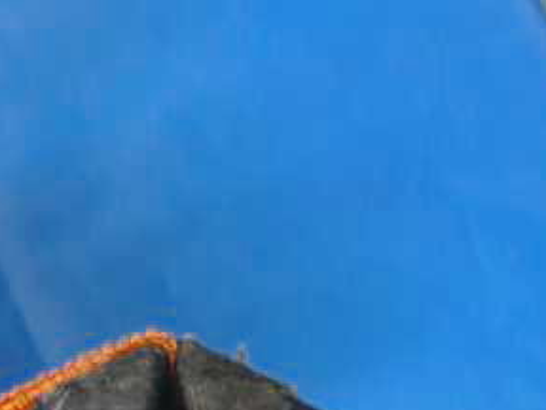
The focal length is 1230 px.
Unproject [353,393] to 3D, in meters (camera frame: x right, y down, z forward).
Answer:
(0.021, 0.049, 0.318)

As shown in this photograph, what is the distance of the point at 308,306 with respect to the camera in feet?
1.071

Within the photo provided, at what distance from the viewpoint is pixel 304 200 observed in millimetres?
341

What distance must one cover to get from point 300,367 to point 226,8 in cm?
11.2

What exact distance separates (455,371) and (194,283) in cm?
7.2

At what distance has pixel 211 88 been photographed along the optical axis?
354 mm

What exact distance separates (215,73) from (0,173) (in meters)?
0.068

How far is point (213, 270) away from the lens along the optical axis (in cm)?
32.9

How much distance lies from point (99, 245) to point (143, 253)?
12 millimetres

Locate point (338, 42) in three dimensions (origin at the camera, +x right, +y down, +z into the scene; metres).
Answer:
(0.019, -0.047, 0.365)

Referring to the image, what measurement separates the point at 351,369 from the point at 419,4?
117 millimetres

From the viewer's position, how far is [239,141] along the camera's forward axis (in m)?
0.347

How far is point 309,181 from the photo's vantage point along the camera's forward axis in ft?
1.127

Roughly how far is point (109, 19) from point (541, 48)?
0.414ft

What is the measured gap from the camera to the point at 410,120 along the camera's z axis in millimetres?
356

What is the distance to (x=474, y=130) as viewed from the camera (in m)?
0.357

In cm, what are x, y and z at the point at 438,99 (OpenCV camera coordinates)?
(4.7, -3.0, 36.0)

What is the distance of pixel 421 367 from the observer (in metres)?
0.323
